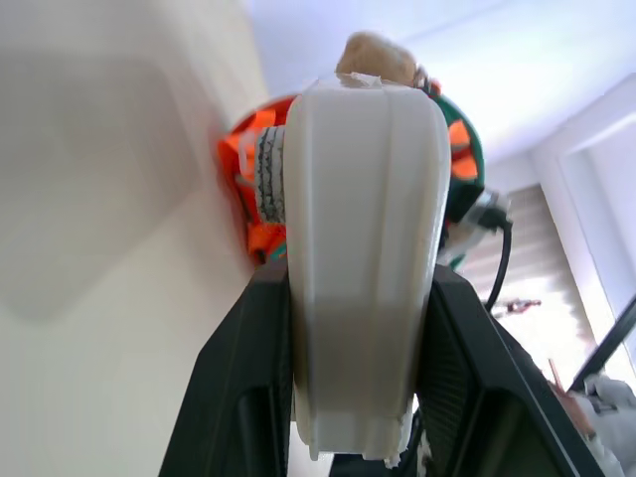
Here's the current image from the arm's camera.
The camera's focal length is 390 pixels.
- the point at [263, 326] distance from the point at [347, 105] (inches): 1.5
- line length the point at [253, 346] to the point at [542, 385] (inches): 1.7
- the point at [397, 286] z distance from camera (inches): 2.7
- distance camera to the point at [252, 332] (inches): 2.5
